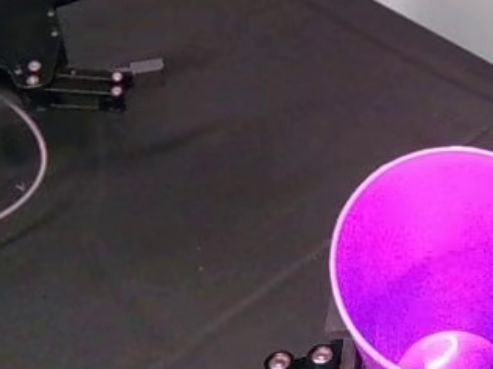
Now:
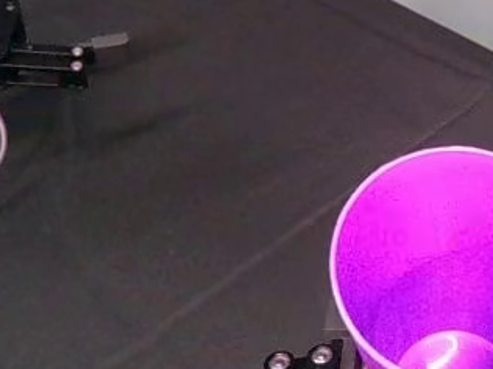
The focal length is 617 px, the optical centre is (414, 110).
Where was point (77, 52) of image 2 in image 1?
[116, 77]
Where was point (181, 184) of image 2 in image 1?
[209, 201]
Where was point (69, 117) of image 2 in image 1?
[100, 133]
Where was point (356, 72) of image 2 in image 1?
[376, 92]
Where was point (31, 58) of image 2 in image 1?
[75, 83]
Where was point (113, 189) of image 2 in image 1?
[144, 204]
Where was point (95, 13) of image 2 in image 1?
[123, 28]
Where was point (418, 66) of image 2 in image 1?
[436, 86]
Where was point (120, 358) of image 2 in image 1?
out of view
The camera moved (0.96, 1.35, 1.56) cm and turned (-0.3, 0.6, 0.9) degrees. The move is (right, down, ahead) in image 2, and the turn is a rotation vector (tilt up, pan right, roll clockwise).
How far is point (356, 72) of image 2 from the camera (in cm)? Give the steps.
Match in image 1: (376, 92)
Lens distortion: small
Without the rotation = (376, 92) rotated by (0.3, -0.6, -0.9) degrees = (369, 89)
Parallax in y = 89 - 72 = 17 px
Pixels from centre = 89 - 110 = -21 px
Depth = (focal length * move down - pixels from centre * move ahead) / parallax = (617 * 1.35 - (-21) * 1.56) / 17 = (832.95 - (-32.76)) / 17 = 865.71 / 17 = 50.9 cm
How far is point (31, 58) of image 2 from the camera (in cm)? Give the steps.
Match in image 1: (75, 83)
Lens distortion: small
Without the rotation = (75, 83) rotated by (0.3, -0.6, -0.9) degrees = (66, 85)
Parallax in x = 66 - 31 = 35 px
Pixels from centre = 66 - 414 = -348 px
Depth = (focal length * move right - pixels from centre * move ahead) / parallax = (617 * 0.96 - (-348) * 1.56) / 35 = (592.32 - (-542.88)) / 35 = 1135.2 / 35 = 32.4 cm
